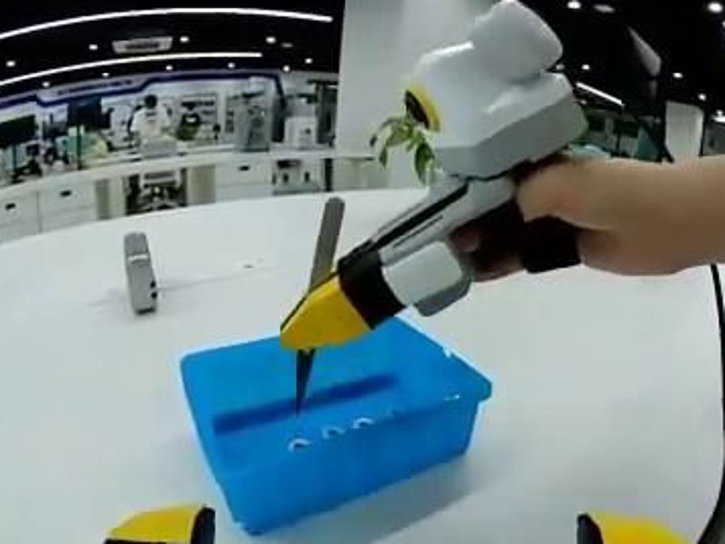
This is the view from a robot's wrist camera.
- Camera distance of the surface at (x=390, y=206)?
A: 293 cm
B: 485 cm
C: 177 cm
D: 107 cm
- D
- Find the depth of the surface at (x=92, y=283).
A: 113 cm
B: 53 cm
- B
- The surface at (x=705, y=364) is less than 20 cm from camera, true?
A: No
B: Yes
- A
- Calculate the distance from the surface at (x=705, y=364) to the surface at (x=390, y=206).
A: 156 cm
B: 82 cm
- B
- Tell me the distance between the camera and the surface at (x=171, y=90).
A: 299 cm
B: 451 cm
C: 131 cm
D: 198 cm
- B
